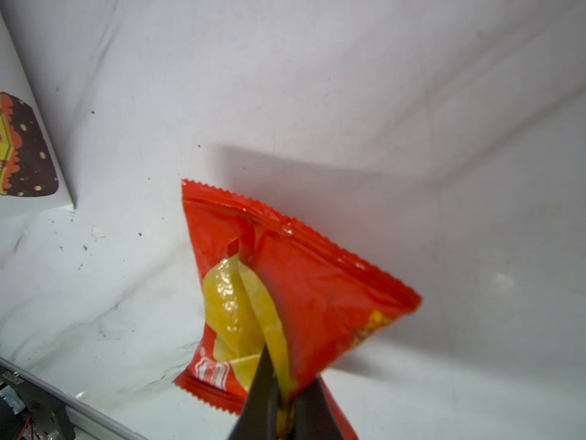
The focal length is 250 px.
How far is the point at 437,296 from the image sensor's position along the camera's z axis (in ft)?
0.29

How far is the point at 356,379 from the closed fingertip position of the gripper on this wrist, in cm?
4.1

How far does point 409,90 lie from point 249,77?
53mm

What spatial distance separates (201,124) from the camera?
9.9 centimetres

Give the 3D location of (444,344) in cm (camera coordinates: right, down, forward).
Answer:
(5.5, 4.2, 9.4)

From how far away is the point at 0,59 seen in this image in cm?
11.9

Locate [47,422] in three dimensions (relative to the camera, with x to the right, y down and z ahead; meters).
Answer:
(-0.279, 0.214, 0.276)

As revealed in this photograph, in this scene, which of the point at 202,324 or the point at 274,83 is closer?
the point at 274,83

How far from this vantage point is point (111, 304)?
6.68 inches

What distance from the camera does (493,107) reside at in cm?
6.8

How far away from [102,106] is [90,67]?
1.7cm

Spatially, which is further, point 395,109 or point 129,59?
point 129,59

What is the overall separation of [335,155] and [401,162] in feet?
0.07

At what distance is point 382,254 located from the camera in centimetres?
9.1

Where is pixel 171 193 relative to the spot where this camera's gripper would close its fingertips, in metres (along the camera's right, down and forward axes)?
(-0.054, -0.058, 0.020)

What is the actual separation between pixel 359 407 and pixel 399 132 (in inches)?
4.38

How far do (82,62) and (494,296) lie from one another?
19.6 cm

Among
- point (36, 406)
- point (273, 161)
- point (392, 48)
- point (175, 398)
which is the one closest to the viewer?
point (392, 48)

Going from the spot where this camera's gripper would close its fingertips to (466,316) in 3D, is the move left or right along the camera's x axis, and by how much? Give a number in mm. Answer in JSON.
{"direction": "right", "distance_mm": 64}

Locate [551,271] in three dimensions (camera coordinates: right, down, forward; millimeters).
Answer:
(75, 14, 76)

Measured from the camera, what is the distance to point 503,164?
0.07 metres

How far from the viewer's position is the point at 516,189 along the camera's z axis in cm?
7.2

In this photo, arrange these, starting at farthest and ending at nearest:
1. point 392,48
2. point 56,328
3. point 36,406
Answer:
point 36,406, point 56,328, point 392,48

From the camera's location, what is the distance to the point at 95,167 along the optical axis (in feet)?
0.44

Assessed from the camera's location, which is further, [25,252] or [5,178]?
[25,252]

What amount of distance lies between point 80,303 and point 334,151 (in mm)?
222

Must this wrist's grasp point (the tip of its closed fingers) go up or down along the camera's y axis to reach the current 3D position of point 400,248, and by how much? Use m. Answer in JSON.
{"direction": "up", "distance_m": 0.037}
